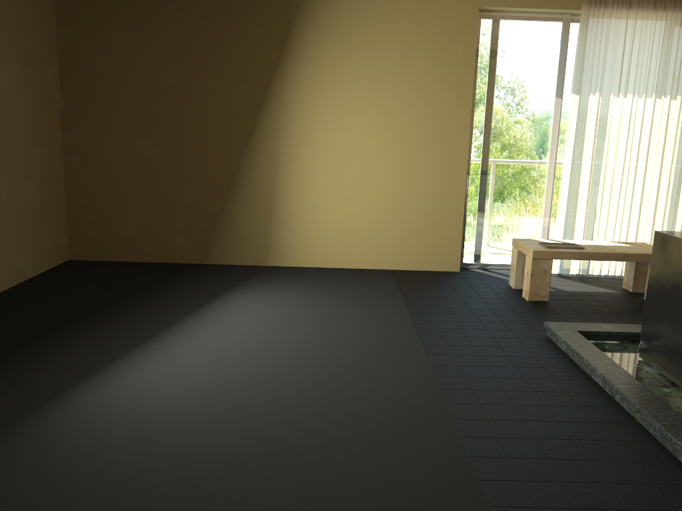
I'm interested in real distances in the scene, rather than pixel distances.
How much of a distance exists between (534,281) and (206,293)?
248cm

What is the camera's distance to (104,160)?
5.21 m

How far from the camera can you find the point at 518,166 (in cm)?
543

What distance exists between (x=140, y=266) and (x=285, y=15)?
8.24 ft

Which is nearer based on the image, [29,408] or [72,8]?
[29,408]

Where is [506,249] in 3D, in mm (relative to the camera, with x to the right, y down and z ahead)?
(1564, 25, 5582)

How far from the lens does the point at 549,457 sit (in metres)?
2.30

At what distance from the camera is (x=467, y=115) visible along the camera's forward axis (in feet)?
17.0

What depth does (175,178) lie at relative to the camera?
525 centimetres

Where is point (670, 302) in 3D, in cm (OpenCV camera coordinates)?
(170, 29, 306)

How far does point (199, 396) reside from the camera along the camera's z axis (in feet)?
8.94

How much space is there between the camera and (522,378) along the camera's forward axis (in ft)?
10.0

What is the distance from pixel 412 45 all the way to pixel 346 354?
2974mm

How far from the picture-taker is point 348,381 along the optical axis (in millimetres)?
2942

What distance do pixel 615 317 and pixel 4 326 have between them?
13.2ft

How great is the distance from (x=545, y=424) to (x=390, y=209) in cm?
301

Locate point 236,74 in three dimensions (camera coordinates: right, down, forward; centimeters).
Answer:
(-90, -148, 509)

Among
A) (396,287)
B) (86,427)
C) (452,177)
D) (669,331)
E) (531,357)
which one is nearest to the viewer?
(86,427)

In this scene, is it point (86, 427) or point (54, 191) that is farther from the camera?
point (54, 191)

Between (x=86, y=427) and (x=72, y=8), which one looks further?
(x=72, y=8)

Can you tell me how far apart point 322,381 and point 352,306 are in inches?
52.5

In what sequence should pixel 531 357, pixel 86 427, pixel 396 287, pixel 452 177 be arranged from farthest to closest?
pixel 452 177
pixel 396 287
pixel 531 357
pixel 86 427

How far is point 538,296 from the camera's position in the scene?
4.51 m
